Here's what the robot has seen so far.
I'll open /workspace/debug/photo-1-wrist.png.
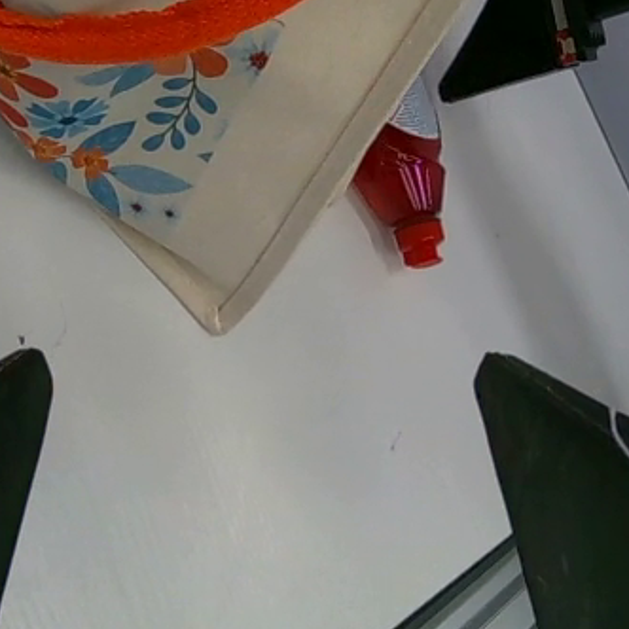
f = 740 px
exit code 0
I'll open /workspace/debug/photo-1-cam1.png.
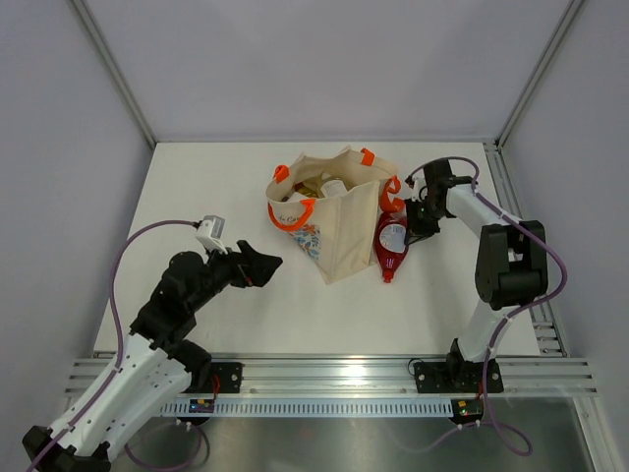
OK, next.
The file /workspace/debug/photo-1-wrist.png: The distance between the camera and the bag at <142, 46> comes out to 23.4 cm.
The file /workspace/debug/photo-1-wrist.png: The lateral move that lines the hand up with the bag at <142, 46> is 4.2 cm to the left.
